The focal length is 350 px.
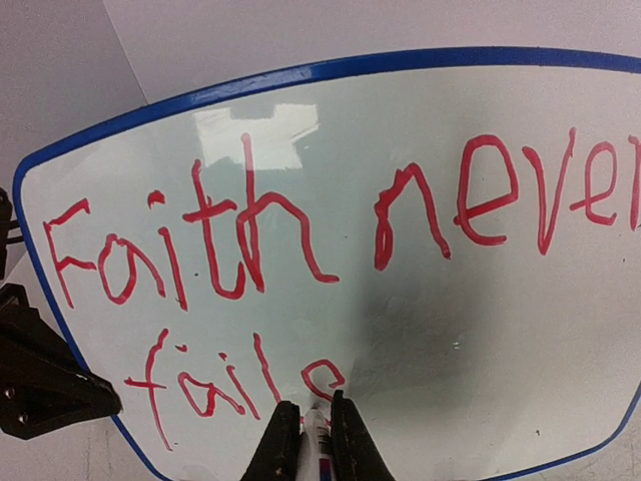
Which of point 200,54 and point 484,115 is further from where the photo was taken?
point 200,54

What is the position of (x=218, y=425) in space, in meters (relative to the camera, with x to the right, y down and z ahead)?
(-0.044, 0.086, 0.143)

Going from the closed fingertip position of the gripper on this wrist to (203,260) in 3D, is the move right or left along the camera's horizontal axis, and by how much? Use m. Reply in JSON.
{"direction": "left", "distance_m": 0.040}

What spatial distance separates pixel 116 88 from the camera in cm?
55.3

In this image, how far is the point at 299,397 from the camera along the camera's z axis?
0.428 ft

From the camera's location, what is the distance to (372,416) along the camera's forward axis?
0.427 feet

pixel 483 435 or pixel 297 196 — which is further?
pixel 483 435

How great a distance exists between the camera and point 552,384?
0.12 metres

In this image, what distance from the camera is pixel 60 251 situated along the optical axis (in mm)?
120

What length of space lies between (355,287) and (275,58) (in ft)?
1.51

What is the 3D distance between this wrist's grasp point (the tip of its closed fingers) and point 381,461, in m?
0.03

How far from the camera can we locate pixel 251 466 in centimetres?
6.2

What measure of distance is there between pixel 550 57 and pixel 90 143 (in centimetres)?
15.8

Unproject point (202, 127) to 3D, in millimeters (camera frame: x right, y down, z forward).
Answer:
(-34, -35, 99)

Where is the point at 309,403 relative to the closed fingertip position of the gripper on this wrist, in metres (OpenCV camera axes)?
(-0.004, 0.015, 0.037)

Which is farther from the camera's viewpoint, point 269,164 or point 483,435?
point 483,435

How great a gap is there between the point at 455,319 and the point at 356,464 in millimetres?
68

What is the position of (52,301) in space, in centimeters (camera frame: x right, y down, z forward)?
(-12.4, 2.8, 13.0)

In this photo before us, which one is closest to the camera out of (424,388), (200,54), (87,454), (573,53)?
(573,53)

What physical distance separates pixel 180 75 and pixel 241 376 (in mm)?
584

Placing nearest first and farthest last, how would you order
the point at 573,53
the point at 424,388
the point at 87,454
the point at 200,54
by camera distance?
1. the point at 573,53
2. the point at 424,388
3. the point at 87,454
4. the point at 200,54

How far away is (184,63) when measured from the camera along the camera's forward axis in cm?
51.9

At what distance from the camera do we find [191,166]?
4.08 inches

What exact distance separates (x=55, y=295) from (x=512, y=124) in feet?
0.64

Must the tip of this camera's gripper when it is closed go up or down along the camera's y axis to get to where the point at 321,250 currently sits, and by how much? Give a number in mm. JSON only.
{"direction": "up", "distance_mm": 49}

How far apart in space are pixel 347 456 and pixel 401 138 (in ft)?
0.28

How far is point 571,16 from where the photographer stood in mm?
257
